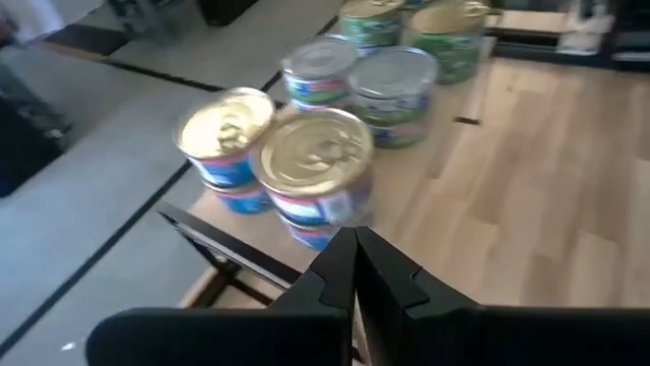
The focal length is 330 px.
Move the jaws to point at the silver lid at pixel [396, 72]: how far each way? Roughly is fine.
=> 2 inches right and 2 inches up should do it.
What is the projected distance from the fingertips to the silver lid at pixel [396, 72] along the approach direction? Roughly is fine.
=> It's 9 inches.
find the forward offset of the blue-labelled tin at pixel [247, 199] from the fingertips along the gripper's axis
Roughly is fine.
=> 7 inches or so.
